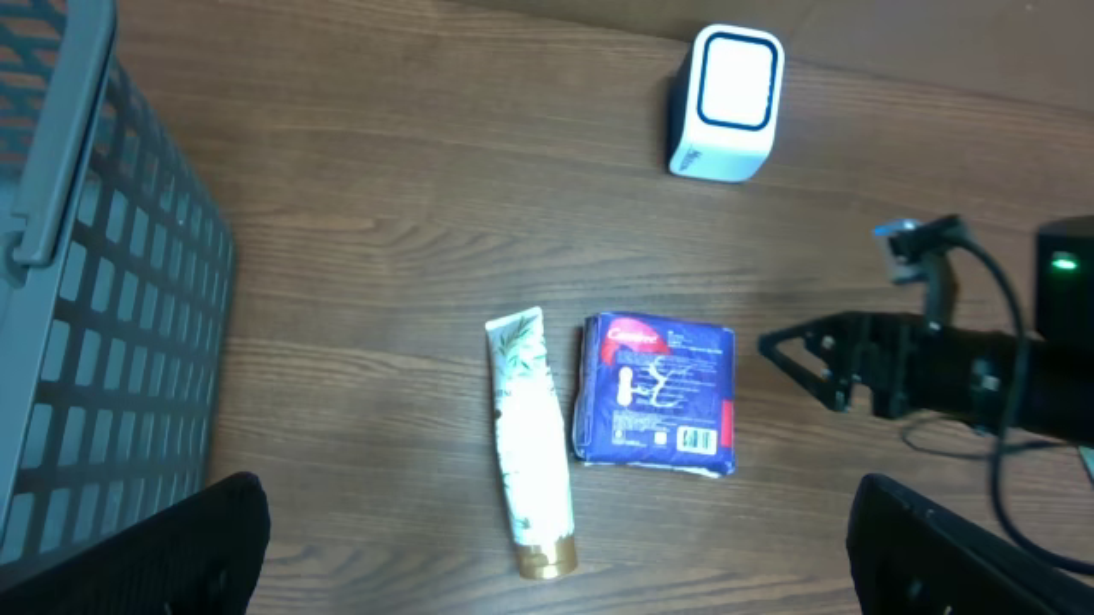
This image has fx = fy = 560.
**Question:** Quick check: is the tube more than 2 centimetres wide? Answer in JSON.
**Answer:** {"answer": true}

**Question:** Is the tissue pack wider than a width of 30 centimetres? Answer in JSON.
**Answer:** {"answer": false}

**Question:** Tell me the move, in the camera's own directions (left/right, up/down, forward/back), that brings the tissue pack at <655, 395> to where the tube at <530, 429> is. [cm] Count right and up and forward as positive. Answer in JSON.
**Answer:** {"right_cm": -10.1, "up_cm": -2.5, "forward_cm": -1.2}

